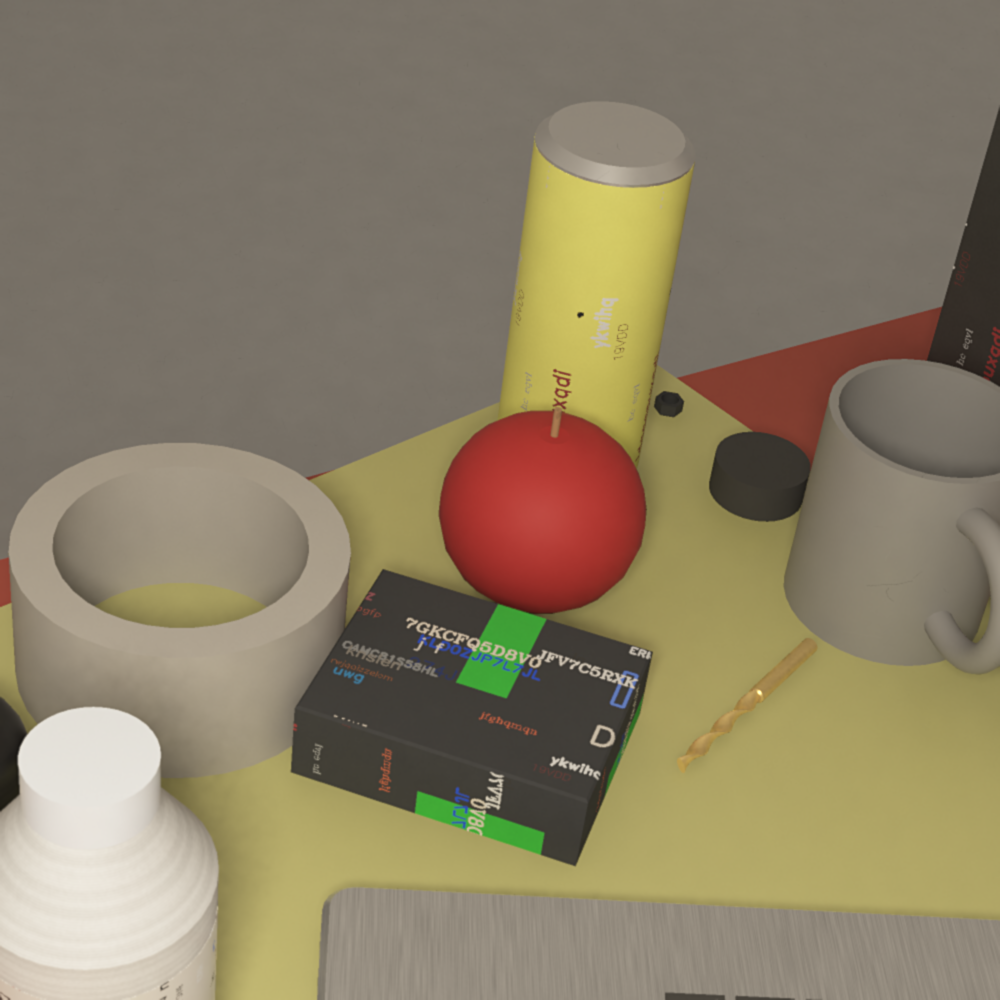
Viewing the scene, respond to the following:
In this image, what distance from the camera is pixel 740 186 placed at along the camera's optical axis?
9.051ft

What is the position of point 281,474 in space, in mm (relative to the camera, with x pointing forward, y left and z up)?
(634, 69, 8)

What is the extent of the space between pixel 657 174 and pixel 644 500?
10.5 centimetres

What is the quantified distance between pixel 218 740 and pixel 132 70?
238.9 centimetres

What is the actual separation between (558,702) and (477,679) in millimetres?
25

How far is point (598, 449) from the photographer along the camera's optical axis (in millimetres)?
641

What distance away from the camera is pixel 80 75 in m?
2.807

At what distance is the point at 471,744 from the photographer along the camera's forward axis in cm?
57.7

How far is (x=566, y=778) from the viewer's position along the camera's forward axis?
57.0cm

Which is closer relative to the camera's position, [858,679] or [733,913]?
[733,913]

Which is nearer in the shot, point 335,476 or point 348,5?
point 335,476

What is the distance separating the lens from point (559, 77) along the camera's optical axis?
296.4cm

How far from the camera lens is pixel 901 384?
2.218 ft

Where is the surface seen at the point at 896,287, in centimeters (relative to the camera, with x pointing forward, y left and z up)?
(258.9, -51.1, 27.4)

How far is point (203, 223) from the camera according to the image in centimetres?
253.0

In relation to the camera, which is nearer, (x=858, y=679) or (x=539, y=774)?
(x=539, y=774)

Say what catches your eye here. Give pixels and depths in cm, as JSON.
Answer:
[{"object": "bottle", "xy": [103, 870], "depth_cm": 43.2}]

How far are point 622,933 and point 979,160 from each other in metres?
2.515
